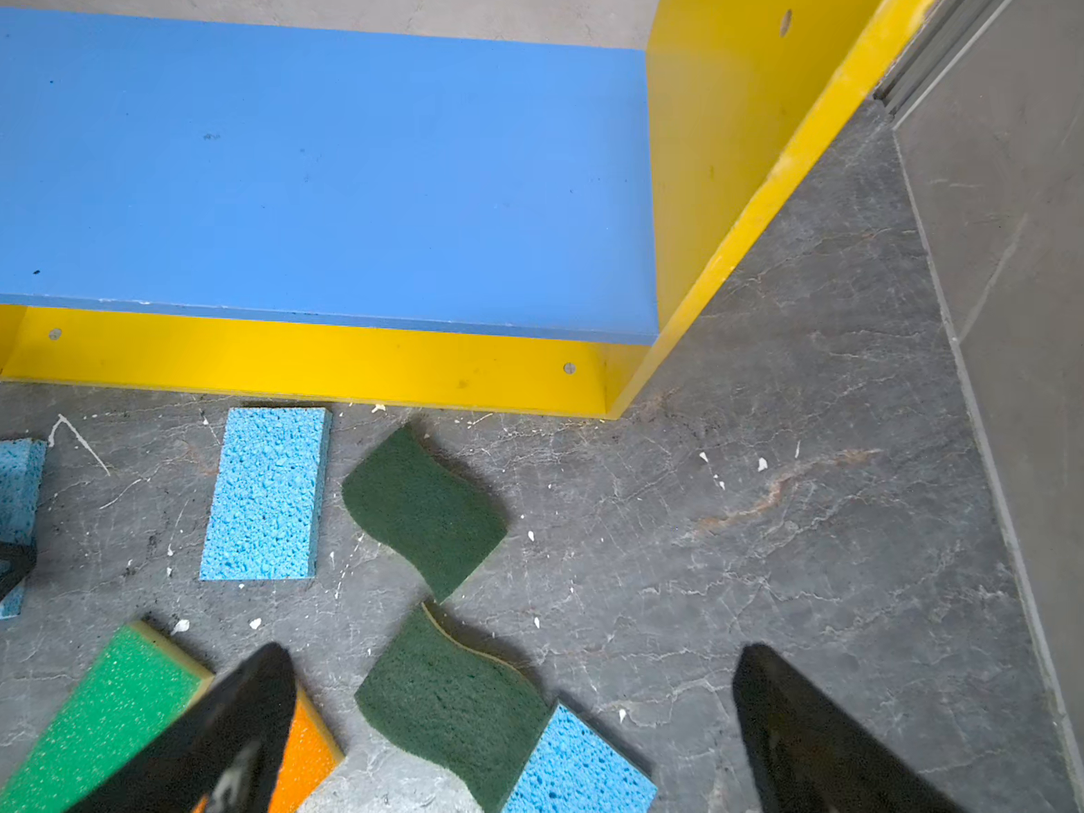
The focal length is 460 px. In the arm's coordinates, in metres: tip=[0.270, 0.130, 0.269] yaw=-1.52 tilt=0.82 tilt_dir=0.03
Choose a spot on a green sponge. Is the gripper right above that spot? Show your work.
Green sponge: pixel (410, 503)
Going straight down, the gripper lands at: (504, 605)
Gap right in the picture ~ -0.069 m
Gap up in the picture ~ 0.067 m
Picture right, in the arm's axes = (cos(yaw), sin(yaw)) = (cos(-1.52), sin(-1.52)) = (0.051, -0.999)
Picture up, in the arm's axes = (-sin(yaw), cos(yaw)) = (0.999, 0.051)
Move = gap right * picture right + gap up * picture up = -0.069 * (0.051, -0.999) + 0.067 * (0.999, 0.051) = (0.063, 0.072) m
Target = tip + move = (0.270, 0.130) + (0.063, 0.072) = (0.333, 0.202) m
Length of the move = sqrt(0.063**2 + 0.072**2) = 0.096 m
Lined up (within 0.02 m)? 0.096 >= 0.02, so no
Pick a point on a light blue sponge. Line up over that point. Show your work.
Light blue sponge: pixel (277, 442)
Going straight down, the gripper lands at: (504, 605)
Gap right in the picture ~ -0.175 m
Gap up in the picture ~ 0.112 m
Picture right, in the arm's axes = (cos(yaw), sin(yaw)) = (cos(-1.52), sin(-1.52)) = (0.051, -0.999)
Picture up, in the arm's axes = (-sin(yaw), cos(yaw)) = (0.999, 0.051)
Move = gap right * picture right + gap up * picture up = -0.175 * (0.051, -0.999) + 0.112 * (0.999, 0.051) = (0.103, 0.181) m
Target = tip + move = (0.270, 0.130) + (0.103, 0.181) = (0.373, 0.311) m
Length of the move = sqrt(0.103**2 + 0.181**2) = 0.208 m
Lined up before moving (within 0.02 m)? 0.208 >= 0.02, so no
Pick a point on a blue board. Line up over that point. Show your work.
Blue board: pixel (120, 162)
Going straight down, the gripper lands at: (504, 605)
Gap right in the picture ~ -0.229 m
Gap up in the picture ~ 0.237 m
Picture right, in the arm's axes = (cos(yaw), sin(yaw)) = (cos(-1.52), sin(-1.52)) = (0.051, -0.999)
Picture up, in the arm's axes = (-sin(yaw), cos(yaw)) = (0.999, 0.051)
Move = gap right * picture right + gap up * picture up = -0.229 * (0.051, -0.999) + 0.237 * (0.999, 0.051) = (0.225, 0.241) m
Target = tip + move = (0.270, 0.130) + (0.225, 0.241) = (0.495, 0.371) m
Length of the move = sqrt(0.225**2 + 0.241**2) = 0.330 m
Lined up before moving (within 0.02 m)? 0.330 >= 0.02, so no
